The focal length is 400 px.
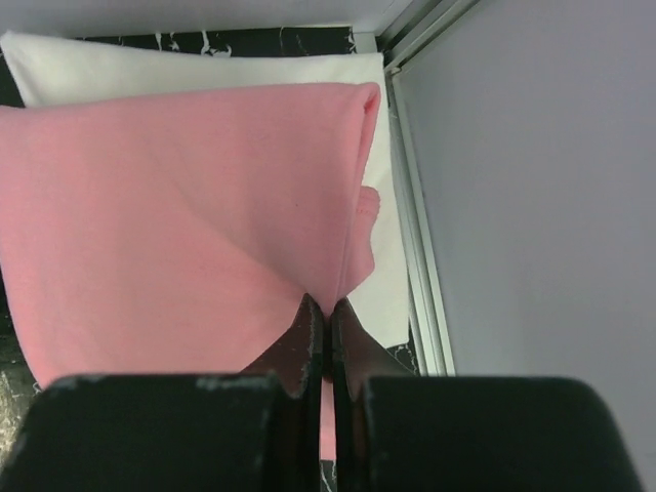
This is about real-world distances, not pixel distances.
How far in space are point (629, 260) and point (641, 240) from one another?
0.045 feet

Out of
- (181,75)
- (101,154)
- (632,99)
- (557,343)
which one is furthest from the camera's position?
(557,343)

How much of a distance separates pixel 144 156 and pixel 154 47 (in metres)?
0.164

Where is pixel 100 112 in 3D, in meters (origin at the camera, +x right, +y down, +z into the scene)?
(-0.106, -0.063, 0.182)

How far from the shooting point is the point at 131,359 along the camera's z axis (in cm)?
18.2

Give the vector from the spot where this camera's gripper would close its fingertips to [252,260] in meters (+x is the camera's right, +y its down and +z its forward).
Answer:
(-0.031, -0.015, 0.017)

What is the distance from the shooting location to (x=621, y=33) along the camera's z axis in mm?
205

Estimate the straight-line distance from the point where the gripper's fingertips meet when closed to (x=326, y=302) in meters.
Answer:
0.018

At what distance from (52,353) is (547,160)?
304 mm

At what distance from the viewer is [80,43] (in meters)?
0.239

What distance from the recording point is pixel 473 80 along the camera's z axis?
0.307 metres

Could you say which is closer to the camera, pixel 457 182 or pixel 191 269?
pixel 191 269

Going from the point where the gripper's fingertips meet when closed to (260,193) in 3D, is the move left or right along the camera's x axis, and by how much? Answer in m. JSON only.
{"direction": "left", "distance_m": 0.027}

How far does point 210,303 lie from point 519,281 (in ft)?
0.781

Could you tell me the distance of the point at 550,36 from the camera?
0.241 metres

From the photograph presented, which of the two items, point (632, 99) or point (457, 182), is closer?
point (632, 99)

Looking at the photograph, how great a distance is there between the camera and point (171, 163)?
0.581ft

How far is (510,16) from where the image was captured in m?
0.263

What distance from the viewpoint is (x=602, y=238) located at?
23.9cm

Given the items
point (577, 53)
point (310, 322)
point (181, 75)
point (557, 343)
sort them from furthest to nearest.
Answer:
point (557, 343), point (181, 75), point (577, 53), point (310, 322)

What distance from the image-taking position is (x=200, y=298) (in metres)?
0.173

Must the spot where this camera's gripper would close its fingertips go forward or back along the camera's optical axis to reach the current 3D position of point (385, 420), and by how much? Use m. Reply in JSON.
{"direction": "back", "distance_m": 0.117}

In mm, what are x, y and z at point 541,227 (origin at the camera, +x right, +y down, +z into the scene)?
(146, -16, 278)

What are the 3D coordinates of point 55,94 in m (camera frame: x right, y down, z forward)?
(-0.164, -0.092, 0.235)

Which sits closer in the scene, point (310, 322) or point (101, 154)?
point (310, 322)

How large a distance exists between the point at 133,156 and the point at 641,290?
0.276 metres

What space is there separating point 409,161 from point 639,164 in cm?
21.2
